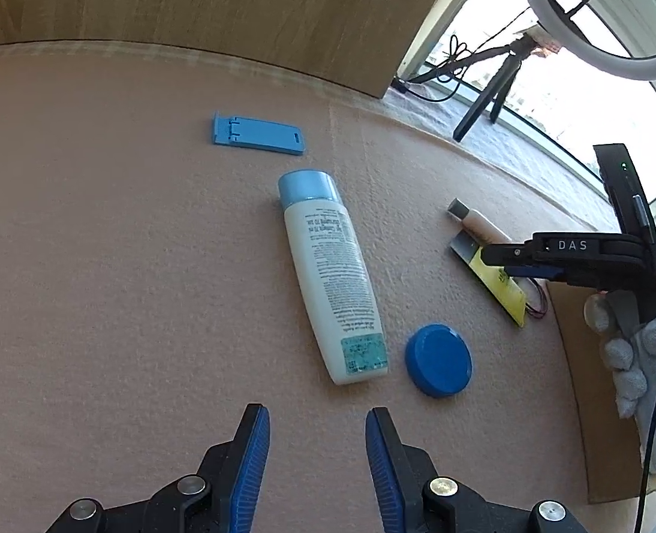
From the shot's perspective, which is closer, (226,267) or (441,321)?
(226,267)

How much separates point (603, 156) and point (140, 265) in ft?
1.052

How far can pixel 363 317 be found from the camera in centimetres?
20.5

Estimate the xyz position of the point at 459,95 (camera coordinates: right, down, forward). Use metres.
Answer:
(0.220, -0.298, 0.554)

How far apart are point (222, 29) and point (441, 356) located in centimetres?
39.2

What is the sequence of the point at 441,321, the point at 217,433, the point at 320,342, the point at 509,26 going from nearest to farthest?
the point at 217,433 → the point at 320,342 → the point at 441,321 → the point at 509,26

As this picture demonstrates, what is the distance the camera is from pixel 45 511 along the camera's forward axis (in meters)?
0.104

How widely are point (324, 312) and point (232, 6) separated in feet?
1.149

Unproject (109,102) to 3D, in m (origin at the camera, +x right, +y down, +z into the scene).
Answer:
(-0.185, -0.149, 0.257)

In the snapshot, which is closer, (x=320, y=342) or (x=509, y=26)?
(x=320, y=342)

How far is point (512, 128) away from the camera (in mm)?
605

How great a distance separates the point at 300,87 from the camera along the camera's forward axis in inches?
14.64

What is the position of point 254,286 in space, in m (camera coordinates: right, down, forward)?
(-0.044, 0.012, 0.216)

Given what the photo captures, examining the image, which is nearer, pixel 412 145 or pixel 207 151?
pixel 207 151

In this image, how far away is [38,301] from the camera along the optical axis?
0.513 feet

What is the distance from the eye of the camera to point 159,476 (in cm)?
13.9

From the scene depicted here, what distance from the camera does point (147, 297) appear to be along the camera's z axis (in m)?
0.186

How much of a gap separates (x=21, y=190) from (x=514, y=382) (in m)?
0.397

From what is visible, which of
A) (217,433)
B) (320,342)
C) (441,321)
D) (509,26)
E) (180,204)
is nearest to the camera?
(217,433)

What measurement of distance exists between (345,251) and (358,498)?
0.143 m

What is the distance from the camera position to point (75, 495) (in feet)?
0.380

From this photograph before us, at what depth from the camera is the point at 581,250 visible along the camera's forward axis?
0.665 ft

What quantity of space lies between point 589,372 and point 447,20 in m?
0.478
